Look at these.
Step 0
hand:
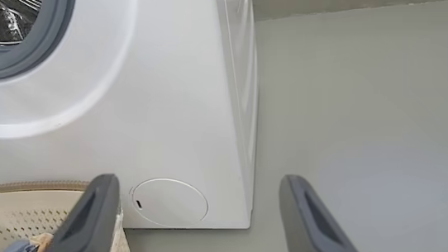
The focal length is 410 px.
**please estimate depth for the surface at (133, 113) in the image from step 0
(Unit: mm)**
approx. 454 millimeters

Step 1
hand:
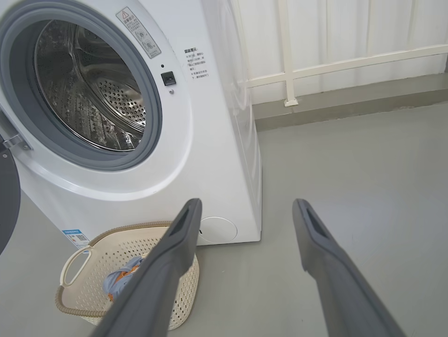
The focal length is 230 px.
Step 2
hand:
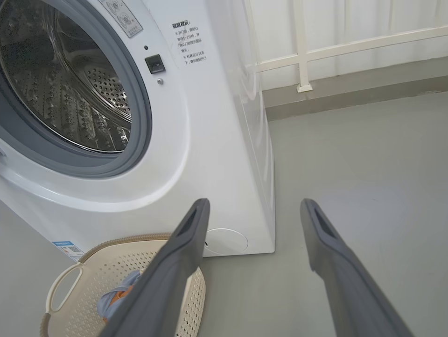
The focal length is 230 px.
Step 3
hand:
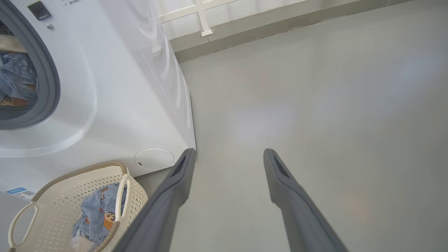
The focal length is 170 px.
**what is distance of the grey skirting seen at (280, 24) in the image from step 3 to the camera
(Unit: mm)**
approx. 1000 millimeters

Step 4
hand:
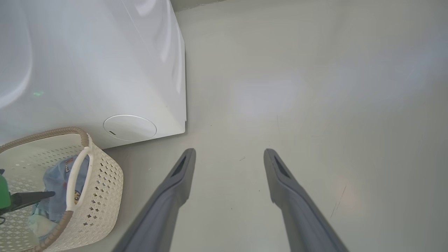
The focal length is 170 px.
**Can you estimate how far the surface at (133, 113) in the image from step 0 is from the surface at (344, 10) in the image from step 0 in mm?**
approx. 823 millimeters

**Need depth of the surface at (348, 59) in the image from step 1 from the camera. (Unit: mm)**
approx. 1066 millimeters

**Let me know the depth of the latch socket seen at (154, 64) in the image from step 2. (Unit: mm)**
approx. 315 millimeters

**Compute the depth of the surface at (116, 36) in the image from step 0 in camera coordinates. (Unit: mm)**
approx. 410 millimeters

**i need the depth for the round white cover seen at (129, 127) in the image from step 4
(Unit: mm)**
approx. 371 millimeters

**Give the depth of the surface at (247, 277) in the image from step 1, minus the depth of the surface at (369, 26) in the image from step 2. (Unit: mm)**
-349 millimeters

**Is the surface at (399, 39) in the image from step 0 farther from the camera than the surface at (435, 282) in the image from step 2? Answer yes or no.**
yes

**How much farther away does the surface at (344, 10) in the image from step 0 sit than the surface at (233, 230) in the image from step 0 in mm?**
approx. 504 millimeters

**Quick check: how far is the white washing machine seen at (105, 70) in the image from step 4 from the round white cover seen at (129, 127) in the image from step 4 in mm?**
approx. 151 millimeters

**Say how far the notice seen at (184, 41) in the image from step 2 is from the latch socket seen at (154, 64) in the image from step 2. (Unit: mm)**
approx. 61 millimeters

